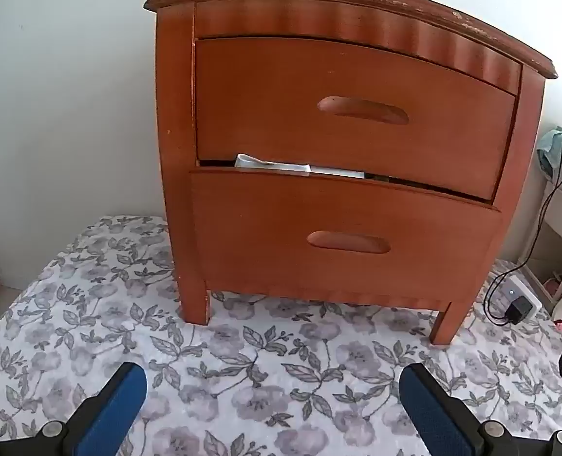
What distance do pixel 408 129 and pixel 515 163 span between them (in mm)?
154

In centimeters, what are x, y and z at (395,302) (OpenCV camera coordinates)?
(16.4, 10.1, 39.5)

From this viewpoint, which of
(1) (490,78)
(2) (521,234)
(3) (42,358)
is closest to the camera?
(1) (490,78)

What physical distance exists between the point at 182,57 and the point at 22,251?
1299mm

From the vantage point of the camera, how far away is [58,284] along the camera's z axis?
0.483 meters

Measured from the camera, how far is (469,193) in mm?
325

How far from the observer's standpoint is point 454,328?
1.356ft

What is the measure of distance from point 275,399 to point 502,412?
0.362 m

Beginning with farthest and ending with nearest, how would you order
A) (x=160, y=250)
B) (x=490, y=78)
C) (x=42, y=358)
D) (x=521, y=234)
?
(x=521, y=234)
(x=160, y=250)
(x=42, y=358)
(x=490, y=78)

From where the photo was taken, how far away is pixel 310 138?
12.71 inches

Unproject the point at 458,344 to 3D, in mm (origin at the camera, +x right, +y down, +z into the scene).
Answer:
(317, 190, 429)

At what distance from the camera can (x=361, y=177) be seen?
33.7 cm

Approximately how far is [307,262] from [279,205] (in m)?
0.084

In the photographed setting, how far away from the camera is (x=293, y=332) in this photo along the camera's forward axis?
1.447 ft

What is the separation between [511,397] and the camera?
0.321 metres

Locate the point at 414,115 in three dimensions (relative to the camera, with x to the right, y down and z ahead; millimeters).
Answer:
(147, -131, 295)

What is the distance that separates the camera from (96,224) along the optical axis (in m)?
0.703

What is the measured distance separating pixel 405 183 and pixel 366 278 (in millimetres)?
133

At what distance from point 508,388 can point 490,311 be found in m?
0.200

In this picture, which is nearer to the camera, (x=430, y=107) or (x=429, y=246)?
(x=430, y=107)

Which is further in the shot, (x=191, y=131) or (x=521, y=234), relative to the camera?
(x=521, y=234)

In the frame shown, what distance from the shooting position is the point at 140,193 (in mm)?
876

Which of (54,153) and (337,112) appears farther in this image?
(54,153)
